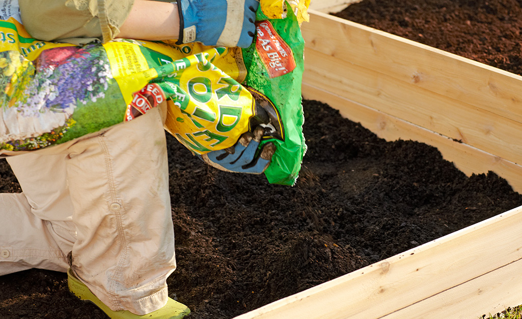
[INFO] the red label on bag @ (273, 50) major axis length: 0.13 metres
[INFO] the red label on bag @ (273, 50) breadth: 0.07 metres
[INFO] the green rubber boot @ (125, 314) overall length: 0.28 metres
